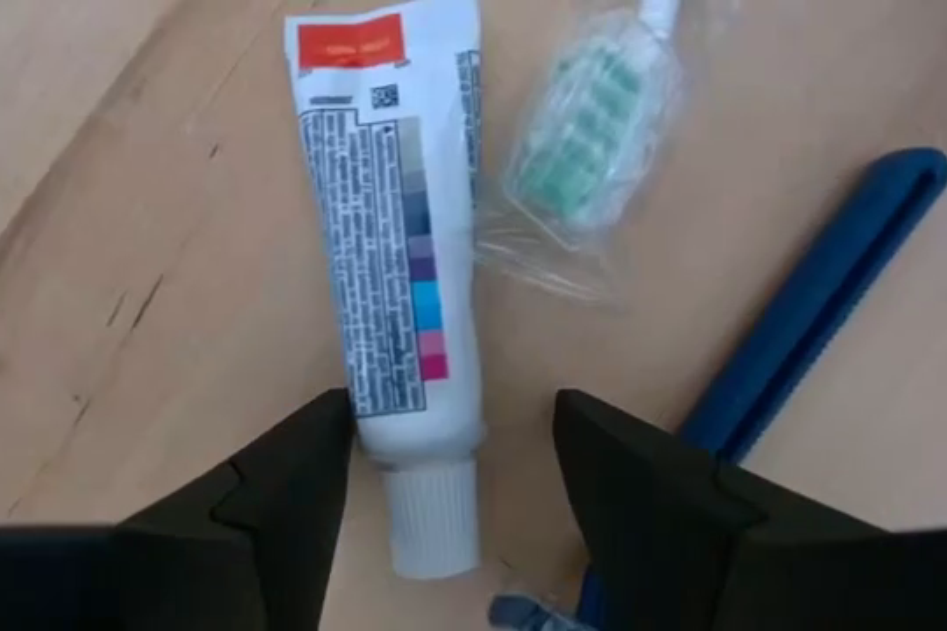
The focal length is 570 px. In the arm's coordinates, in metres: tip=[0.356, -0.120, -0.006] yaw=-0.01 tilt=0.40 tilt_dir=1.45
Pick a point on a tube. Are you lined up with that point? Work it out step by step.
Tube: at (386, 263)
Going straight down, the gripper lands at: (457, 419)
Gap right in the picture ≈ -0.013 m
Gap up in the picture ≈ 0.028 m
Picture right, in the arm's axes = (cos(yaw), sin(yaw)) = (cos(-0.01), sin(-0.01)) = (1.000, -0.010)
Picture up, in the arm's axes = (-sin(yaw), cos(yaw)) = (0.010, 1.000)
Move = gap right * picture right + gap up * picture up = -0.013 * (1.000, -0.010) + 0.028 * (0.010, 1.000) = (-0.013, 0.028) m
Target = tip + move = (0.356, -0.120) + (-0.013, 0.028) = (0.343, -0.092) m
Length of the move = sqrt((-0.013)^2 + 0.028^2) = 0.031 m
Lined up (within 0.02 m)? 0.031 >= 0.02, so no
